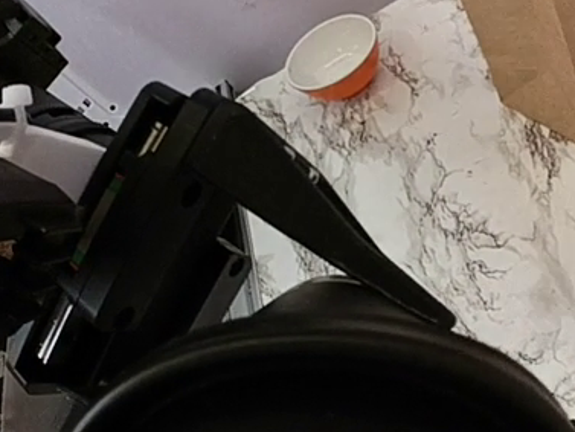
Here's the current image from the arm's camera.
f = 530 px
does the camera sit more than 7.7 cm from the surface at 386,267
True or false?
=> true
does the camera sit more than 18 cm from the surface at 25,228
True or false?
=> false
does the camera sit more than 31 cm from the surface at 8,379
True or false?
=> true
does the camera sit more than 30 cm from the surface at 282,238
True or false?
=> true
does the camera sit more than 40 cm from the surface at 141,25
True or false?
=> true
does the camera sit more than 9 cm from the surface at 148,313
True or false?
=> true
